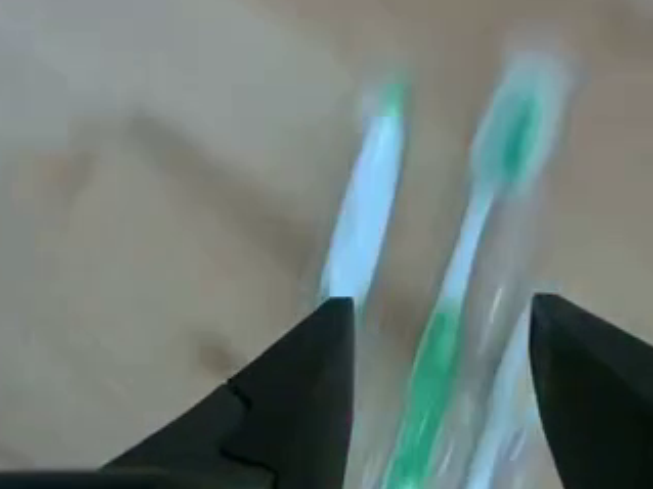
From where the picture was taken, the spot at pixel (x=191, y=264) is about 0.203 m away.
The spot at pixel (x=62, y=393) lies at a distance from the spot at pixel (x=148, y=129) of about 0.086 m.
The actual distance between the spot at pixel (x=326, y=209) and the spot at pixel (x=430, y=332) is close to 0.046 m.
From the lens, the spot at pixel (x=430, y=332) is about 0.186 m away.
The estimated depth of the spot at pixel (x=62, y=393) from the camera is 0.216 m.
The camera sees the spot at pixel (x=148, y=129) at a depth of 0.206 m.
The camera is separated from the spot at pixel (x=475, y=62) by 0.179 m.
The spot at pixel (x=326, y=209) is at a depth of 0.192 m.
